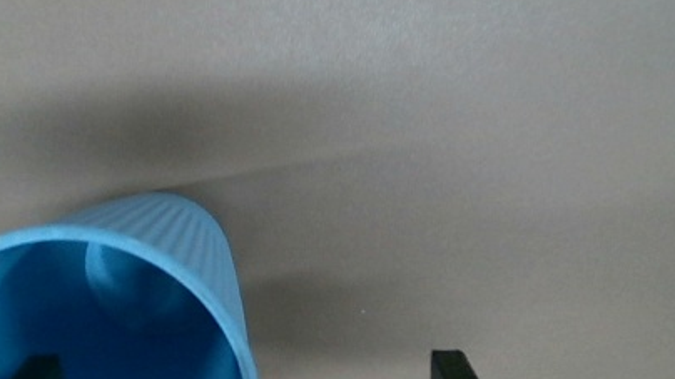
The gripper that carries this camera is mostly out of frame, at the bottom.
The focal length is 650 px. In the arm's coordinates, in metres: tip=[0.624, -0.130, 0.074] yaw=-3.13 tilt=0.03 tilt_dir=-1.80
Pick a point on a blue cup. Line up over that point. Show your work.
Blue cup: pixel (121, 288)
Going straight down, the gripper lands at: (247, 366)
Error right in the image ≈ -0.052 m
Error up in the image ≈ -0.006 m (as if seen from straight overhead; perspective puts the point's pixel above the landing spot)
Image right, in the arm's axes = (cos(yaw), sin(yaw)) = (cos(-3.13), sin(-3.13)) = (-1.000, -0.012)
Image up, in the arm's axes = (-sin(yaw), cos(yaw)) = (0.012, -1.000)
Move = error right × image right + error up × image up = -0.052 × (-1.000, -0.012) + (-0.006) × (0.012, -1.000) = (0.052, 0.007) m
New position = tip + move = (0.624, -0.130) + (0.052, 0.007) = (0.676, -0.123) m
Distance to move = √(0.052² + 0.007²) = 0.052 m
Lined up before the move (within 0.02 m)? 0.052 ≥ 0.02, so no
